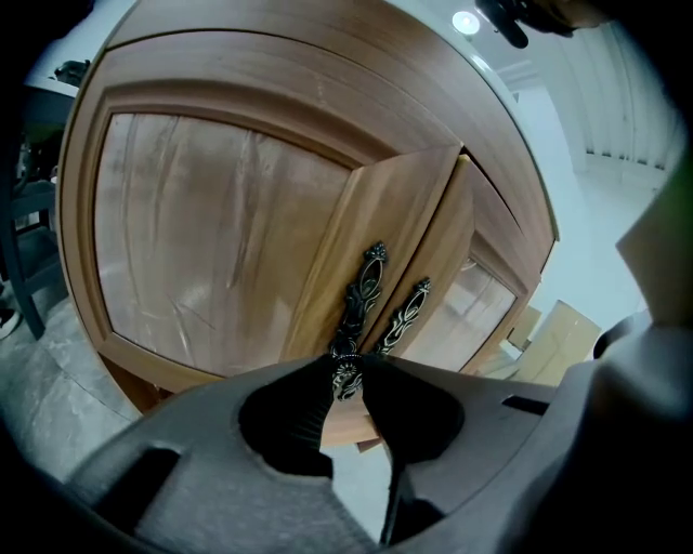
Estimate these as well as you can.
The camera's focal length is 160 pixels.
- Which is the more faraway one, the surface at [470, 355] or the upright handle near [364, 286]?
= surface at [470, 355]
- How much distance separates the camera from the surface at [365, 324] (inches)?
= 4.3
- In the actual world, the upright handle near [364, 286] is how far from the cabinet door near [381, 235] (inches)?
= 1.3
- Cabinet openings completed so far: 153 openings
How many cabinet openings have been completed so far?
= So far, 153 openings have been completed.
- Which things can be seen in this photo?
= A wooden cabinet with two doors and ornate metal handles, a black-tipped gripper, cardboard, a dark chair and a ceiling light.
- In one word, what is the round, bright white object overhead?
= Light
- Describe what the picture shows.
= A gripper with black fingers reaches toward the ornate metal handles of a wooden double-door cabinet in a fisheye view.
